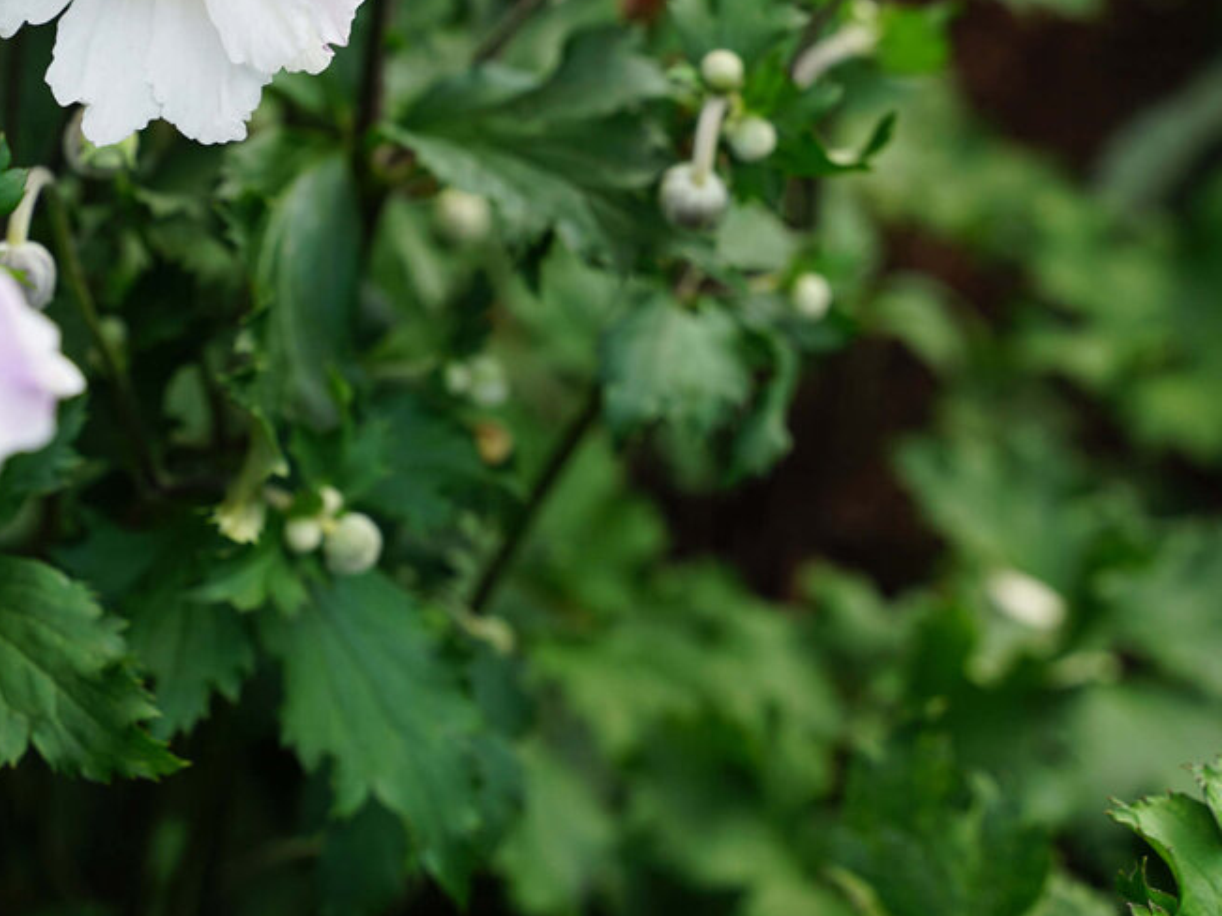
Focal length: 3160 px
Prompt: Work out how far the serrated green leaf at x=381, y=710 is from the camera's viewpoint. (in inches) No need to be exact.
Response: Roughly 21 in from the viewpoint.

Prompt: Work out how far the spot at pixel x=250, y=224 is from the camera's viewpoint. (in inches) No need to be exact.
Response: Roughly 21 in from the viewpoint.

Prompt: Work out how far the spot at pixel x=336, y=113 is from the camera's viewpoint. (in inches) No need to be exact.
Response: Roughly 23 in from the viewpoint.

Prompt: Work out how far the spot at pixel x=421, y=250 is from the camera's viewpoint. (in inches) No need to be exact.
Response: Roughly 25 in from the viewpoint.

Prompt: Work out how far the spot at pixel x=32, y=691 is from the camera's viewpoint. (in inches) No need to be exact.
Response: Roughly 19 in from the viewpoint.

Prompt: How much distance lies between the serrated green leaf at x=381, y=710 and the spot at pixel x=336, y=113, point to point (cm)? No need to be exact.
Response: 11 cm or so.

